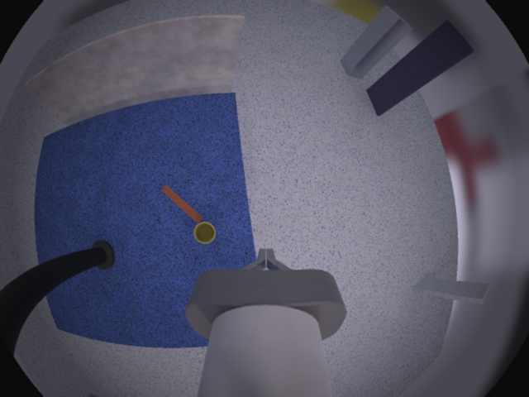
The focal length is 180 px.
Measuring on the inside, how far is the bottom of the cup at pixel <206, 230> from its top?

45 mm

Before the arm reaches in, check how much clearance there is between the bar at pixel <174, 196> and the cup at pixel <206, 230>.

9 mm

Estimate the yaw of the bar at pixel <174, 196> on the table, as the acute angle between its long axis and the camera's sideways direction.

38°

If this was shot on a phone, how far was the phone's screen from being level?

16°

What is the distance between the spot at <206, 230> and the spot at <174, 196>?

129 mm

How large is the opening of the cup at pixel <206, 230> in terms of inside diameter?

47 mm

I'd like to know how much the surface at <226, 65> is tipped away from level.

90°

